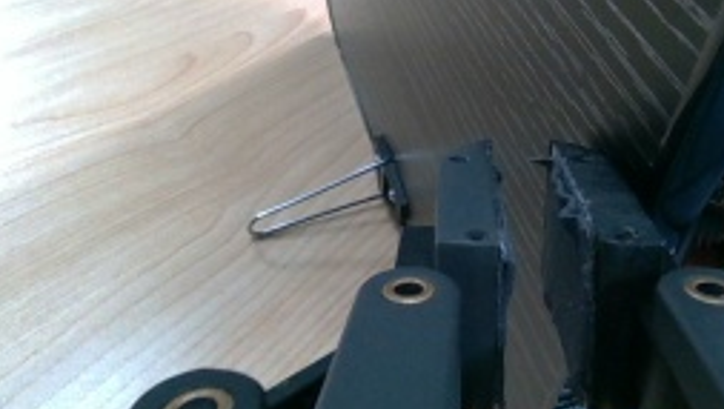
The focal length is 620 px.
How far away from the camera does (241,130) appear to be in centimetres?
33.3

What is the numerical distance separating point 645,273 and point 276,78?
314 millimetres

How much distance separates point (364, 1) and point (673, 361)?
10.10 inches

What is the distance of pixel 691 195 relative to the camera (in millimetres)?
84

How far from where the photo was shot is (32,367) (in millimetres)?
235

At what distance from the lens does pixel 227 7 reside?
400mm

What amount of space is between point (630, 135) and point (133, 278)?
222 mm

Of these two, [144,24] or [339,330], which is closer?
[339,330]

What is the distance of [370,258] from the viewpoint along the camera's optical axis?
11.65 inches

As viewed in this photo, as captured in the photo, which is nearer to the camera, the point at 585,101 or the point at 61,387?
the point at 585,101

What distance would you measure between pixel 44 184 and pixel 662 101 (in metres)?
0.27

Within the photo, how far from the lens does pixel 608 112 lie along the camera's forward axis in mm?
95

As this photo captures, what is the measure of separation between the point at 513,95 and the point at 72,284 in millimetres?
189

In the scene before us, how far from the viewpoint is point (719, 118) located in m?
0.07

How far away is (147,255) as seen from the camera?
273 millimetres

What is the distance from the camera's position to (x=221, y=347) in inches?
9.96

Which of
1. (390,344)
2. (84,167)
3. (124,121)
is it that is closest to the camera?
(390,344)

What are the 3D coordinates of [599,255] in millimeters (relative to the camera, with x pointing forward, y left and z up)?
(75, -30, -6)

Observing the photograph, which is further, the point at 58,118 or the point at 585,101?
the point at 58,118

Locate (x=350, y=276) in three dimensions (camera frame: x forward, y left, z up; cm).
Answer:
(28.7, 0.4, -3.2)

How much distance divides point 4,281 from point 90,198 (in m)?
0.05

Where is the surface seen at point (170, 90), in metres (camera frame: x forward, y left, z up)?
(0.340, 0.098, 0.060)

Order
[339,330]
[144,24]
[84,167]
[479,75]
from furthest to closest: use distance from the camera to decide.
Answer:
[144,24]
[84,167]
[339,330]
[479,75]
